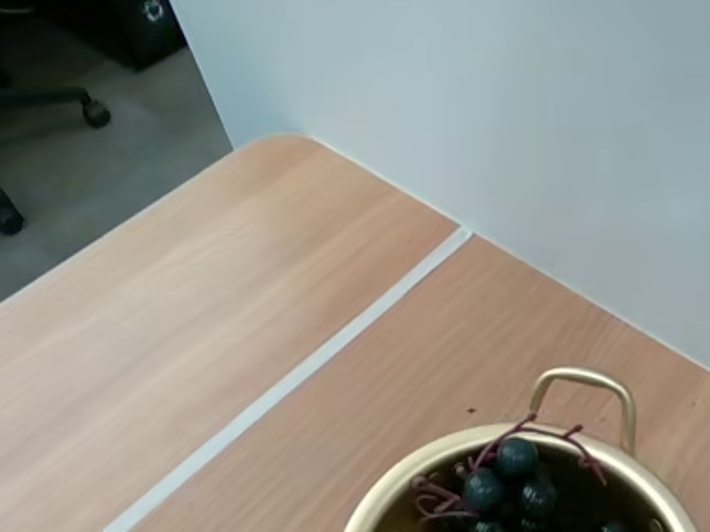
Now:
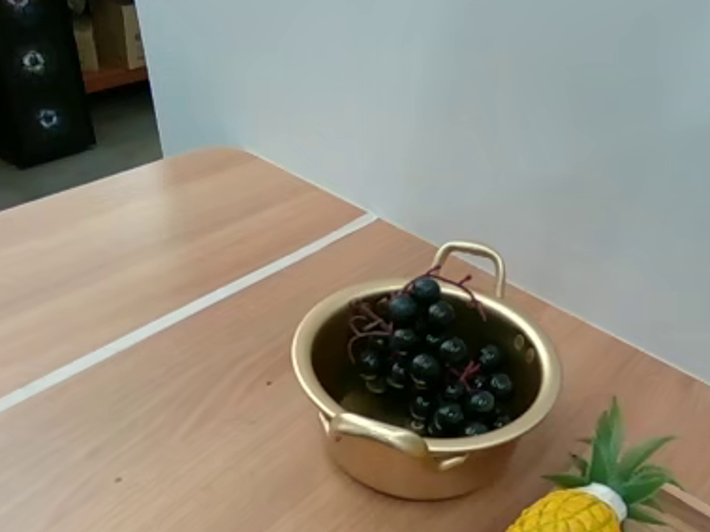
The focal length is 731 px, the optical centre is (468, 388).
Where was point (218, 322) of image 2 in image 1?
[268, 447]
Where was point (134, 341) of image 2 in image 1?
[169, 490]
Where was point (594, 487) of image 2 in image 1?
out of view
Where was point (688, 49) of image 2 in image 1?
out of view
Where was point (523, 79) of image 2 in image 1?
[661, 83]
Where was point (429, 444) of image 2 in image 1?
out of view
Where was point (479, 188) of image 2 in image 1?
[603, 219]
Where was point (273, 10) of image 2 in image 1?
out of view
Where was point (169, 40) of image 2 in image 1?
out of view
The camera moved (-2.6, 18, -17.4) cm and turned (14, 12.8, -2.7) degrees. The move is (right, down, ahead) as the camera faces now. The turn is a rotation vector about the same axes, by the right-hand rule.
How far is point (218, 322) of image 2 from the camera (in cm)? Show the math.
In image 1: (268, 447)
Lens distortion: small
Without the rotation = (268, 447) rotated by (-14, -12.8, 2.7) degrees = (53, 635)
Shift in y = 635 − 322 = 313 px
Pixels from centre = 635 − 388 = 247 px
Depth = (focal length × move down − pixels from centre × move ahead) / shift = (731 × 18 − 247 × (-17.4)) / 313 = (13158 − (-4297.8)) / 313 = 17455.8 / 313 = 55.8 cm
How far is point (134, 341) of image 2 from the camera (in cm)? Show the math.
In image 1: (169, 490)
Lens distortion: small
Without the rotation = (169, 490) rotated by (-14, -12.8, 2.7) degrees = (-87, 689)
Shift in y = 689 − 341 = 348 px
Pixels from centre = 689 − 388 = 301 px
Depth = (focal length × move down − pixels from centre × move ahead) / shift = (731 × 18 − 301 × (-17.4)) / 348 = (13158 − (-5237.4)) / 348 = 18395.4 / 348 = 52.9 cm
